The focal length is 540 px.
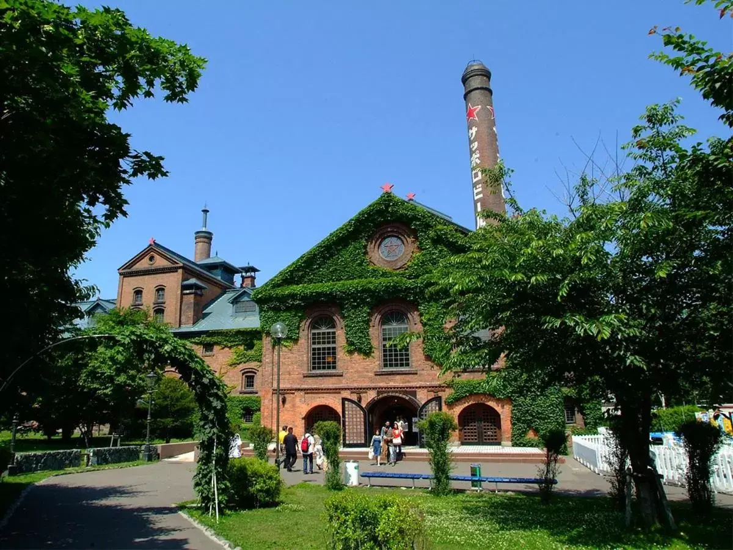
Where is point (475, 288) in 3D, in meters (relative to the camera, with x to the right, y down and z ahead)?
(1.97, 0.25, 9.66)

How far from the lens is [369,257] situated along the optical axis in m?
29.5

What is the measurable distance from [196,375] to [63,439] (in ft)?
88.2

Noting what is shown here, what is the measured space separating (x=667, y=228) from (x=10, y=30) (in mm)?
9658

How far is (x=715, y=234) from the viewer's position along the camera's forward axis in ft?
27.3

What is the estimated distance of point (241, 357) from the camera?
114 ft

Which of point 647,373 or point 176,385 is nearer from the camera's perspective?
point 647,373

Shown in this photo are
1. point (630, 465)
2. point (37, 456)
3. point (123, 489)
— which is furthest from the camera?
point (37, 456)

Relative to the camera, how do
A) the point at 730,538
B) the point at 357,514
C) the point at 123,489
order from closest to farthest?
the point at 357,514 → the point at 730,538 → the point at 123,489

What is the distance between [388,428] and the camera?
74.6 feet

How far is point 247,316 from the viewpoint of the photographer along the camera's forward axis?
38.0 m

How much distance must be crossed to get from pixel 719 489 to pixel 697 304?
21.7 feet

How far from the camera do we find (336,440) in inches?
587

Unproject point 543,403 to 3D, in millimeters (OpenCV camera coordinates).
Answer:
(8272, 5986, 25062)

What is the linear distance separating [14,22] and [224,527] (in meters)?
8.64

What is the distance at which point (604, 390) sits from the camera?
9922mm

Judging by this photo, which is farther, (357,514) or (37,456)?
(37,456)

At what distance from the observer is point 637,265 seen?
29.3ft

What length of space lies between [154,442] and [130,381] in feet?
17.5

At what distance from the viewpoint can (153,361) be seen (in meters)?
11.6

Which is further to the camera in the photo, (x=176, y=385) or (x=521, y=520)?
(x=176, y=385)

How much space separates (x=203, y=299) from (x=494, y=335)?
34369mm

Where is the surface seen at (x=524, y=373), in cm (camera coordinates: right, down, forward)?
(321, 201, 1089)
